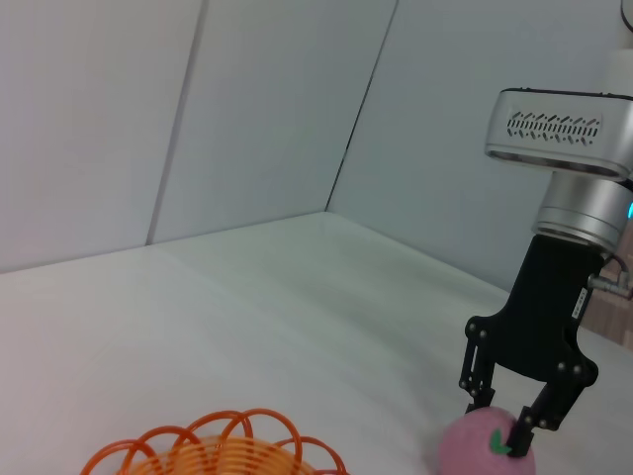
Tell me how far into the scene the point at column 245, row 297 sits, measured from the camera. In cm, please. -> Maybe 57.6 cm.
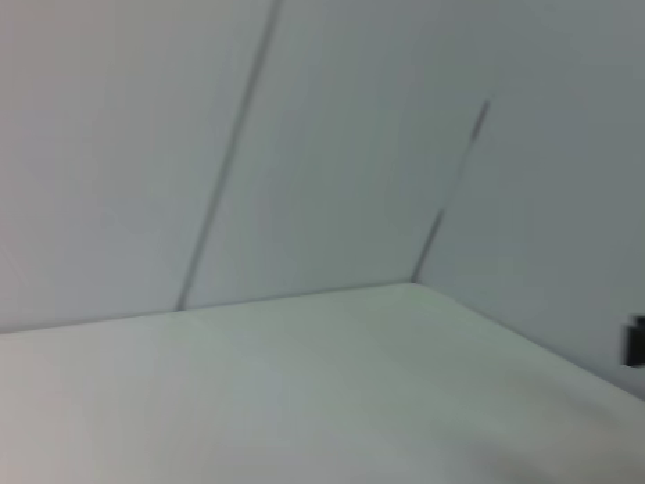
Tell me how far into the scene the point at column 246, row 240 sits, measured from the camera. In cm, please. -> Maybe 66.9 cm.
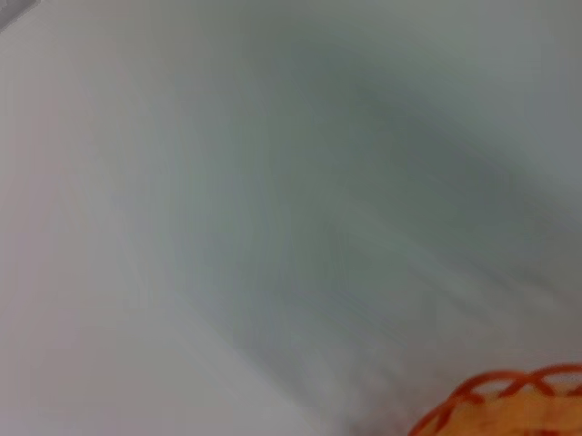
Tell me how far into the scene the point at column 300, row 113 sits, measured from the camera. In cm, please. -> Maybe 29.2 cm.
